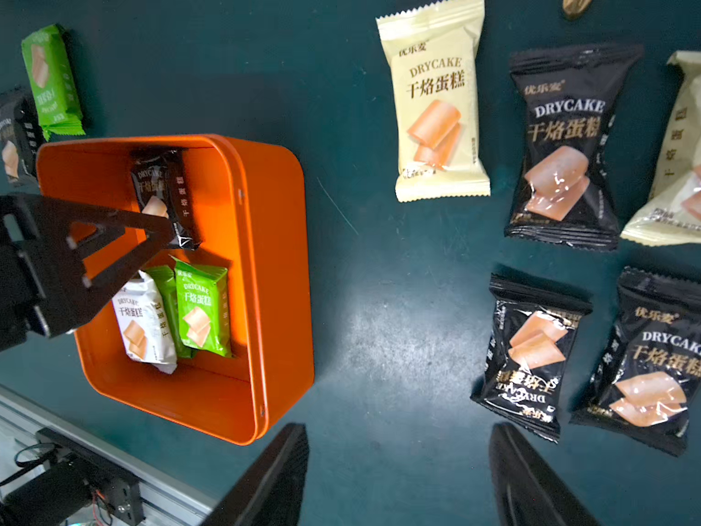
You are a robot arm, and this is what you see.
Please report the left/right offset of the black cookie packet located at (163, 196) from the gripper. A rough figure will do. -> left: 18 cm
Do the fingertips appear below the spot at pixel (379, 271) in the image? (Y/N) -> Y
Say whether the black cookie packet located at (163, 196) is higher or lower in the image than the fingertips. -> higher
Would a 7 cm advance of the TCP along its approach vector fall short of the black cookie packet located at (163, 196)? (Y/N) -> Y
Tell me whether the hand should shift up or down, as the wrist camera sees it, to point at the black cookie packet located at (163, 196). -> up
